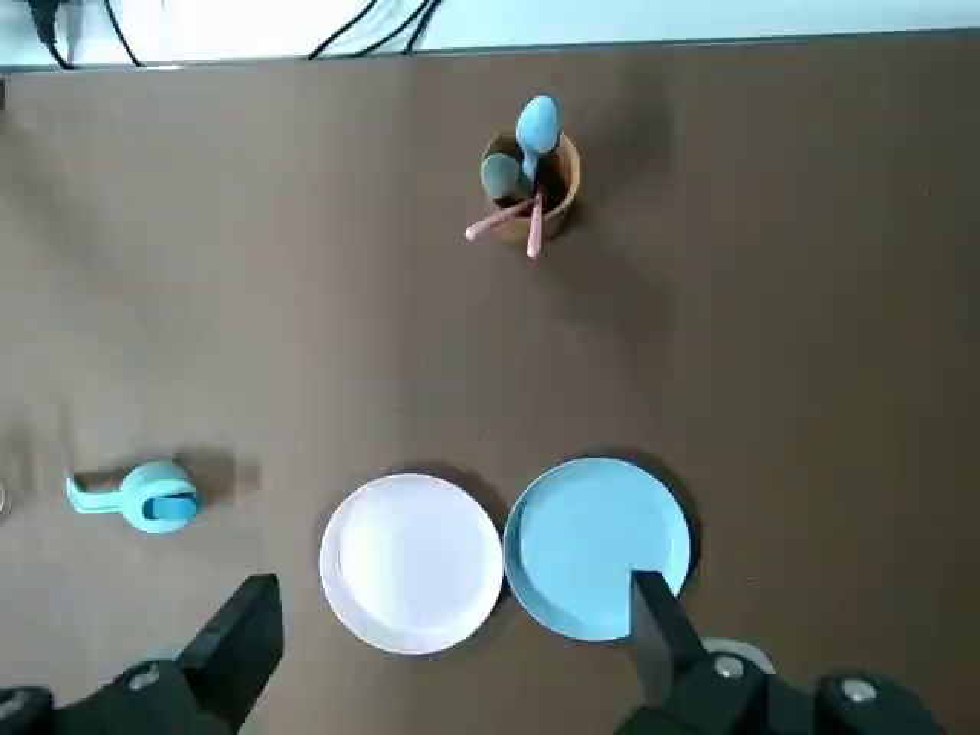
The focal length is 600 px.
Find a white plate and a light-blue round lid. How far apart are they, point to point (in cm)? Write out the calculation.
White plate: pixel (409, 550), depth ≈ 60.2 cm
Light-blue round lid: pixel (597, 519), depth ≈ 59.4 cm
Difference in the image plane ≈ 19.3 cm
Depth difference = 60.2 - 59.4 = 0.8 cm
Total distance = √(difference in the image plane² + depth difference²) = √(19.3² + 0.8²) = 19.3 cm
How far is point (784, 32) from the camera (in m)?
0.568
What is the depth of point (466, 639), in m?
0.607
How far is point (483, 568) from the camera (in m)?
0.599
